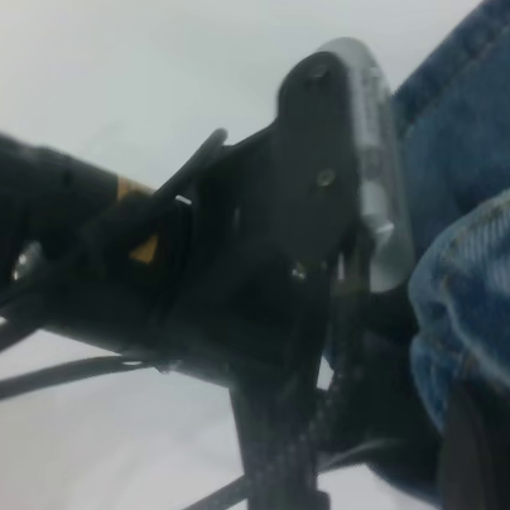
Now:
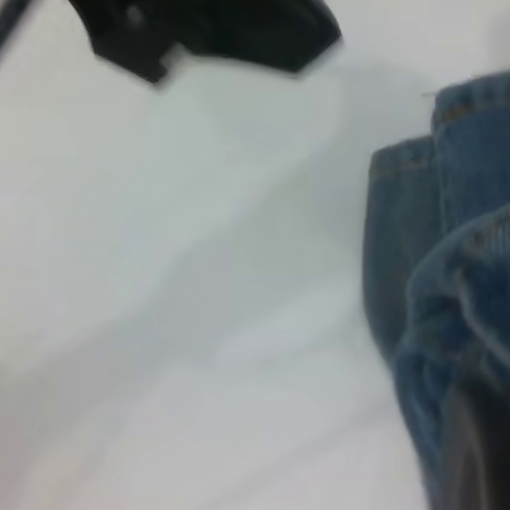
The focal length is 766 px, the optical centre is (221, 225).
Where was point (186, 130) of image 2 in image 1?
[80, 138]
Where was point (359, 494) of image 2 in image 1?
[214, 401]
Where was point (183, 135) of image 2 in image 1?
[78, 142]
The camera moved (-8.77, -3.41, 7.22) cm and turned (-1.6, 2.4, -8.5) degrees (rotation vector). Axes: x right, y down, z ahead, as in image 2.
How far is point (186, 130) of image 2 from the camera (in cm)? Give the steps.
Same point in image 1: (80, 138)
Lens distortion: small
Corrected for the turn = (80, 138) rotated by (1.6, -2.4, 8.5) degrees = (62, 93)
Disparity in x = 62 - 186 = -124 px
Pixels from centre = 62 - 221 = -159 px
Depth = (focal length * move right - pixels from centre * move ahead) / disparity = (766 * (-8.77) - (-159) * 7.22) / (-124) = (-6717.82 - (-1147.98)) / (-124) = -5569.84 / (-124) = 44.9 cm
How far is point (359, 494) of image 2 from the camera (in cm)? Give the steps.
Same point in image 1: (214, 401)
Lens distortion: small
Corrected for the turn = (214, 401) rotated by (1.6, -2.4, 8.5) degrees = (158, 374)
Disparity in x = 158 - 359 = -201 px
Pixels from centre = 158 - 221 = -63 px
Depth = (focal length * move right - pixels from centre * move ahead) / disparity = (766 * (-8.77) - (-63) * 7.22) / (-201) = (-6717.82 - (-454.86)) / (-201) = -6262.96 / (-201) = 31.2 cm
